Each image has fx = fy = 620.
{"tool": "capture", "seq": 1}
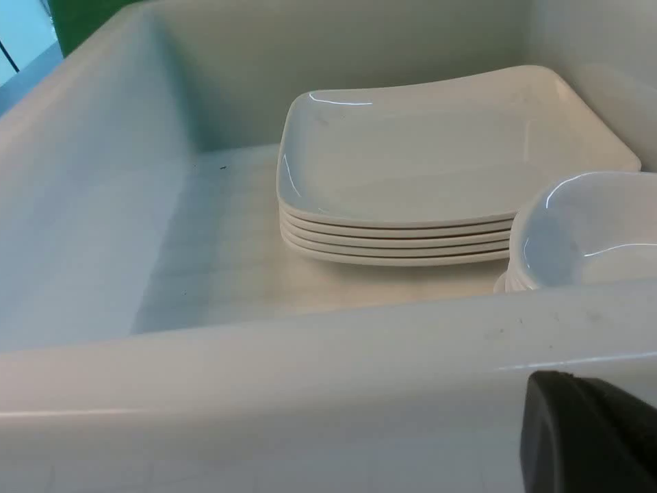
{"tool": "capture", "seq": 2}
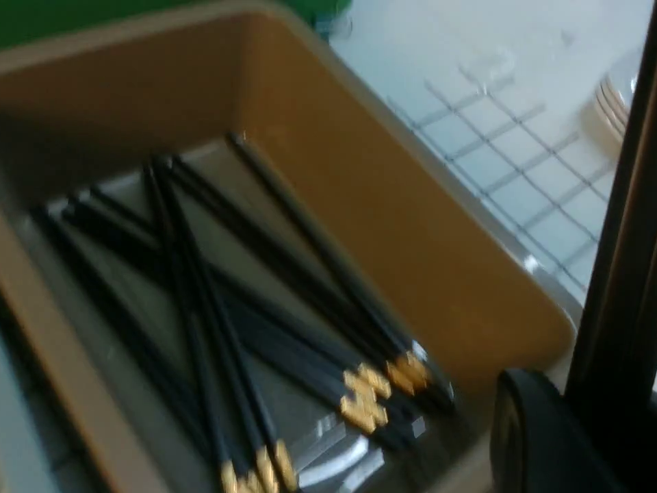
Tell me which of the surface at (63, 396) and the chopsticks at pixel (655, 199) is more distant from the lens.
the surface at (63, 396)
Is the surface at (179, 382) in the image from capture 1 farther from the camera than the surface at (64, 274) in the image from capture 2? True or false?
false
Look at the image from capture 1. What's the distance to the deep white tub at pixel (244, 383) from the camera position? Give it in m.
0.141 m
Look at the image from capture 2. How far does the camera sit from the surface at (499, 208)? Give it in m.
0.476 m
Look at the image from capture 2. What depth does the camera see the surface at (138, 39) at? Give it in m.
0.355 m
